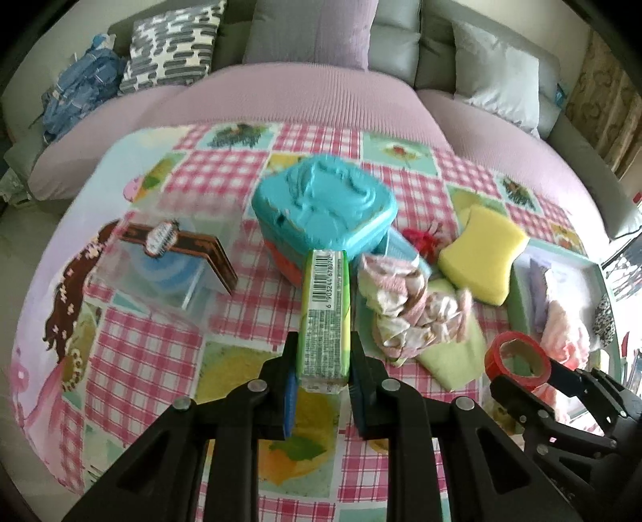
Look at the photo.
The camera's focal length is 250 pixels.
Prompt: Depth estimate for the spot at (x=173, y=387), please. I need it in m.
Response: Approx. 0.155 m.

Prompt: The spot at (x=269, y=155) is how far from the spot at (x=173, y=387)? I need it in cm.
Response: Approx. 28.2 cm.

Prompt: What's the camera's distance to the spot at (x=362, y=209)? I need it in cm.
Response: Approx. 14.0 cm.

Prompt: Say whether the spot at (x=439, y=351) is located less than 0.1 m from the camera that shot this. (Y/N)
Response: N.

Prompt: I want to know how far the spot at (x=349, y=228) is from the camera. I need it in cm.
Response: Approx. 13.3 cm.

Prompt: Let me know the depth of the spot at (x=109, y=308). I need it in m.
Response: Approx. 0.176 m.

